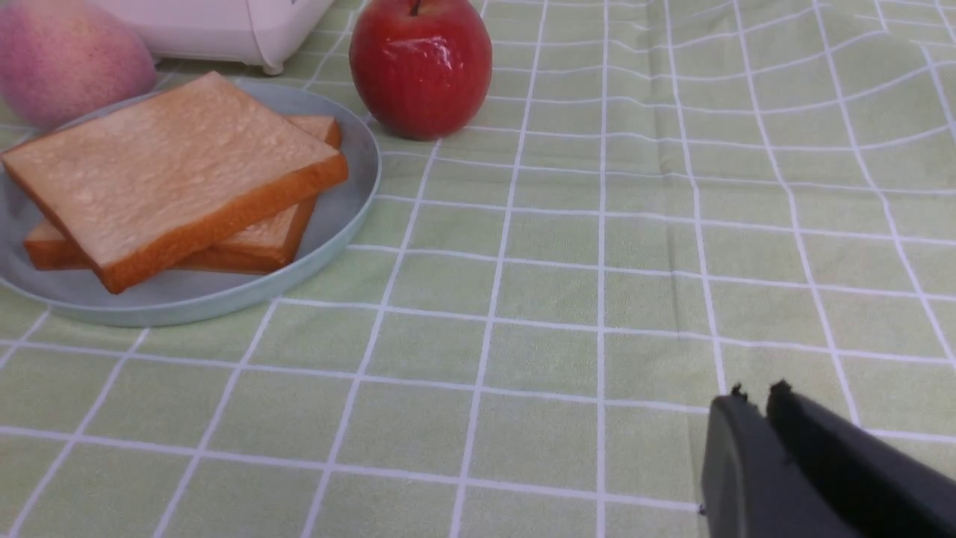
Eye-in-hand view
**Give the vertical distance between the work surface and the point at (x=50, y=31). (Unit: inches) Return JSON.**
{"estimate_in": 2.6}

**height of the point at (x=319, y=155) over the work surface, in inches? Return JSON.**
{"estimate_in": 1.4}

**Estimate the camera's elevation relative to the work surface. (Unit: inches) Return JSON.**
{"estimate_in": 8.4}

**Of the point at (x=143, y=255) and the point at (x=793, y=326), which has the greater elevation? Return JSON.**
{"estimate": "point at (x=143, y=255)"}

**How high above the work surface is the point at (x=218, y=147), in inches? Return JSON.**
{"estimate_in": 1.4}

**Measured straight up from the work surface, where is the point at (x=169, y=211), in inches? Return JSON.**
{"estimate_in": 1.4}

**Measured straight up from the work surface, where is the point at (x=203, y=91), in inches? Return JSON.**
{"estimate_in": 1.5}

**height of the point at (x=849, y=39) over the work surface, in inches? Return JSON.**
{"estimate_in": 0.9}

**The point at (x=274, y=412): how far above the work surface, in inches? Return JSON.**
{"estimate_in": 0.0}

